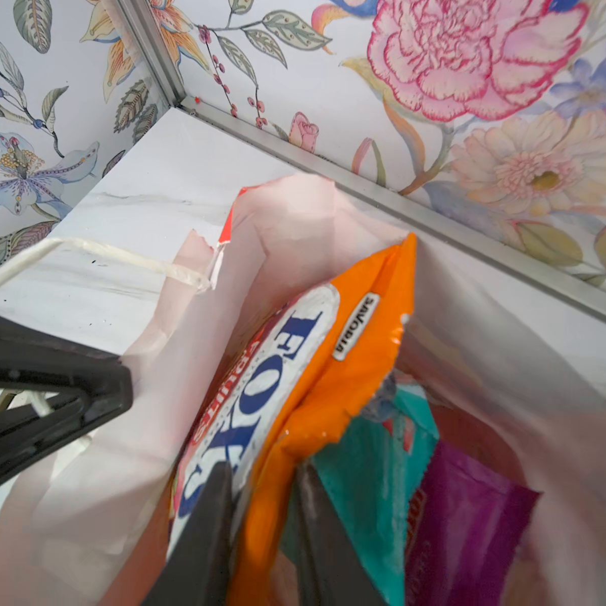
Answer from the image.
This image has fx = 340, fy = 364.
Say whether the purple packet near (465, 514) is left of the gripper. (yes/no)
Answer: no
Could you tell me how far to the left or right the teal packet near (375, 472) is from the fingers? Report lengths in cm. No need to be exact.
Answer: 4 cm to the right
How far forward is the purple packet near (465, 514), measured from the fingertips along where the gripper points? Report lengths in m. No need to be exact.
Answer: 0.03 m
